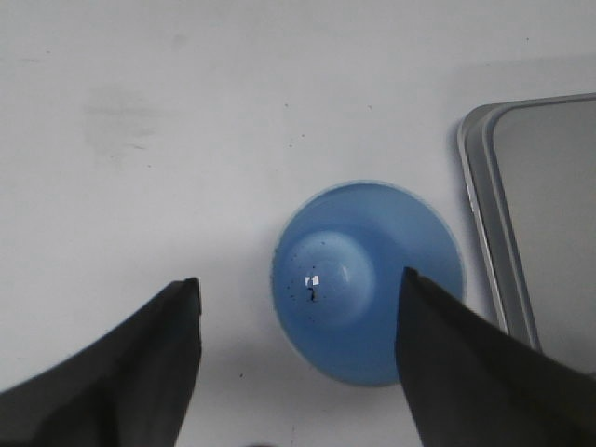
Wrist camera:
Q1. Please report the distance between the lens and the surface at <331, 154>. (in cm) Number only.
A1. 26.7

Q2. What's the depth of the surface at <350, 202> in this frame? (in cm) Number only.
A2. 20.8

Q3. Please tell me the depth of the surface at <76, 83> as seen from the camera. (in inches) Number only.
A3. 10.0

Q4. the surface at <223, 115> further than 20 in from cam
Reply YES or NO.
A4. NO

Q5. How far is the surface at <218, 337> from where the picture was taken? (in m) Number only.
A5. 0.239

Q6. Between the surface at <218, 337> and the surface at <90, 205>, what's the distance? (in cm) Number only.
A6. 9.7

